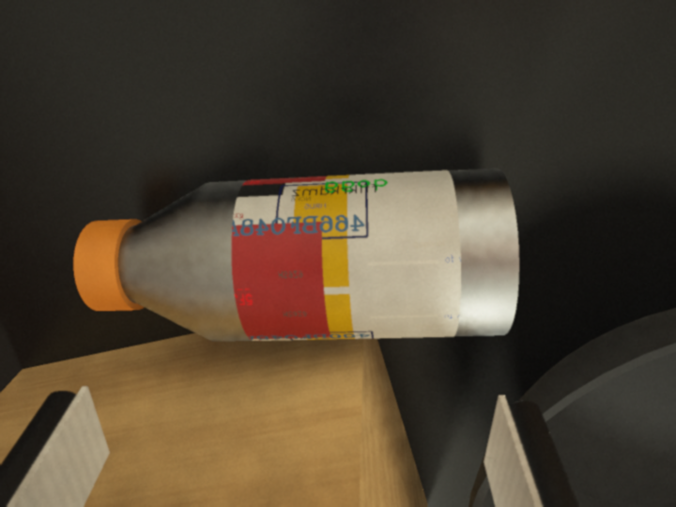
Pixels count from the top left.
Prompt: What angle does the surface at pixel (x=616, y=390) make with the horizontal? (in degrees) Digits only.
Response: 0

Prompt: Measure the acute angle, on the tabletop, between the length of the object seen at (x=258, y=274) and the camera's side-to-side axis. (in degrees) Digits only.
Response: 4

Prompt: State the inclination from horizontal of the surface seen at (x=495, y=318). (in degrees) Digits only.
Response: 19

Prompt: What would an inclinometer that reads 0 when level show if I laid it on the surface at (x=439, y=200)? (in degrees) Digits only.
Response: 63

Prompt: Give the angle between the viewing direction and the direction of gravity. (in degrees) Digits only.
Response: 27

